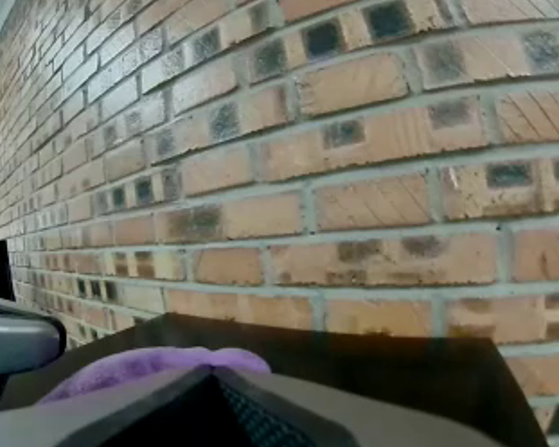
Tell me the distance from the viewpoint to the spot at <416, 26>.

0.237m

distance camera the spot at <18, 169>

0.656m

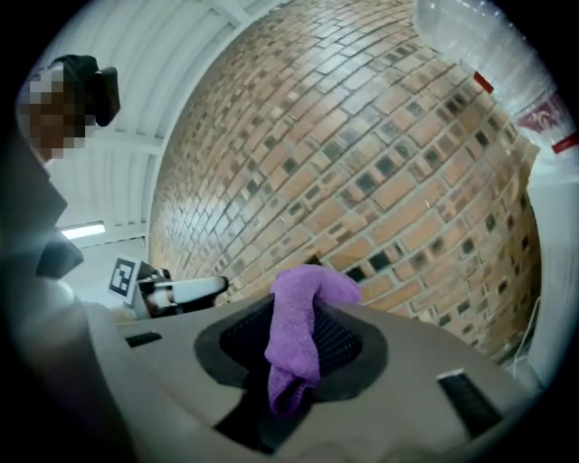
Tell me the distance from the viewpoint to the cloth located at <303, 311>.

0.096m

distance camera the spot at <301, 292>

0.101m

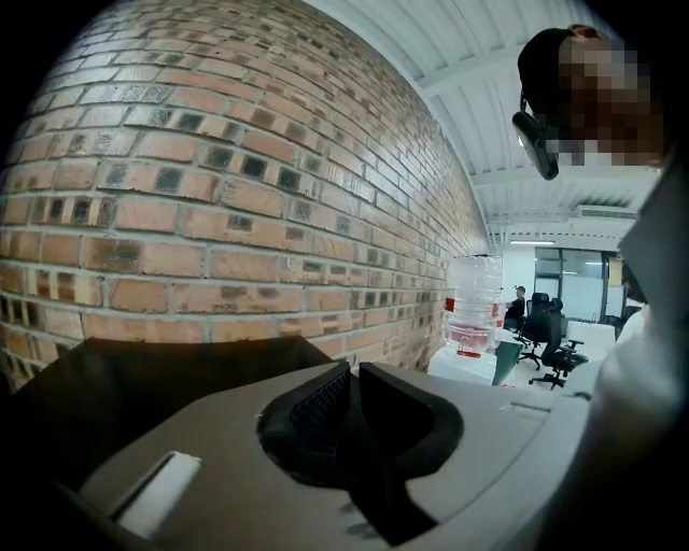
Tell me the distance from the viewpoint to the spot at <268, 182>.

0.263m

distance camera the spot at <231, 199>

0.226m

